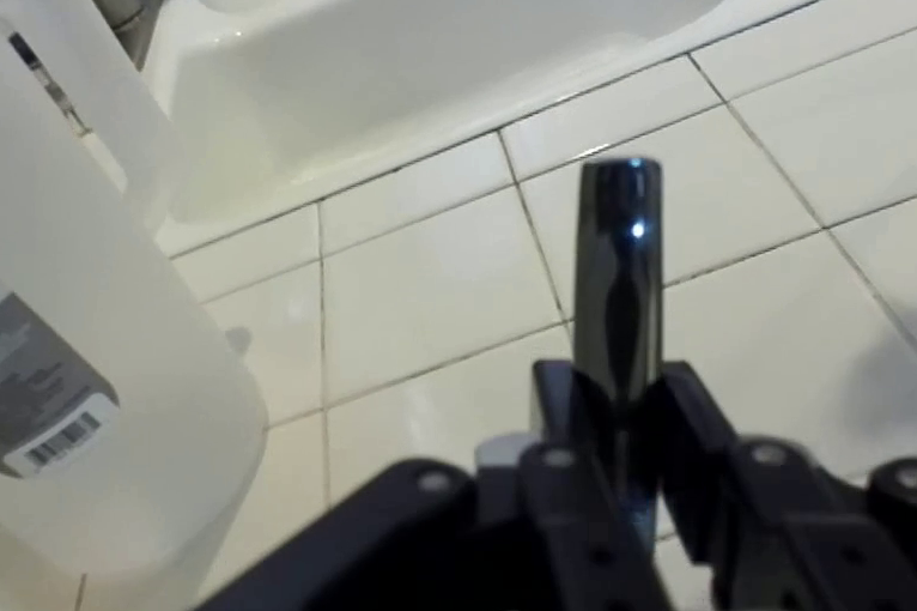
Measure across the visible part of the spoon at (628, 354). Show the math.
Actual size ≈ 1.6 cm
Opposite edges: (573, 354), (661, 355)
Size in pixels = √((661 - 573)² + (355 - 354)²) = 88 px
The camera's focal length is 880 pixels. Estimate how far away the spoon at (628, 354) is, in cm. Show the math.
Depth = focal length × actual size / size in pixels = 880 × 1.6 / 88 = 16.0 cm
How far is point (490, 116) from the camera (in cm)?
50.4
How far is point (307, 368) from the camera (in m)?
0.413
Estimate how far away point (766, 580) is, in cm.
11.0
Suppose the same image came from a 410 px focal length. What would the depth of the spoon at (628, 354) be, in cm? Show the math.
Depth = focal length × actual size / size in pixels = 410 × 1.6 / 88 = 7.5 cm
